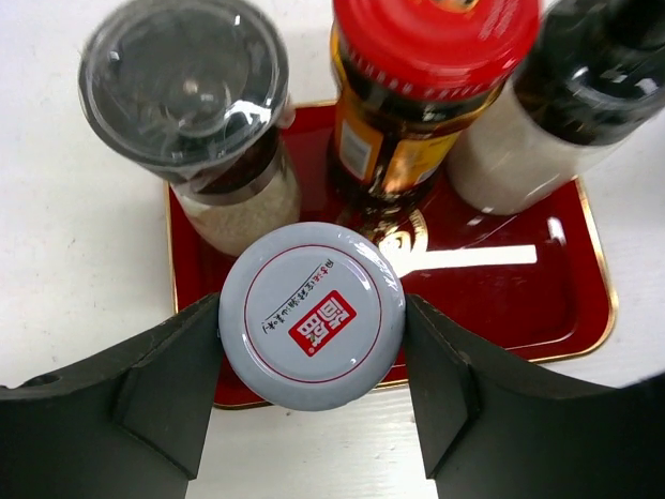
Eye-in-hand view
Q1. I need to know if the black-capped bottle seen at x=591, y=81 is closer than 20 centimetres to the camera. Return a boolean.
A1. True

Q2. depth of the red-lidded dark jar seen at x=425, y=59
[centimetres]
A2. 13 centimetres.

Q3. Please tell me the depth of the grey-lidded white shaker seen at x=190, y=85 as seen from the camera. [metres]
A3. 0.12 metres.

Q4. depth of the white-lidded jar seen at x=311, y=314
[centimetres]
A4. 14 centimetres.

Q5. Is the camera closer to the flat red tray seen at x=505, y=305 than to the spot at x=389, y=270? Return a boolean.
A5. False

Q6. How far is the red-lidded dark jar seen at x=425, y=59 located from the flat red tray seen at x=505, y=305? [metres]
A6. 0.17 metres.

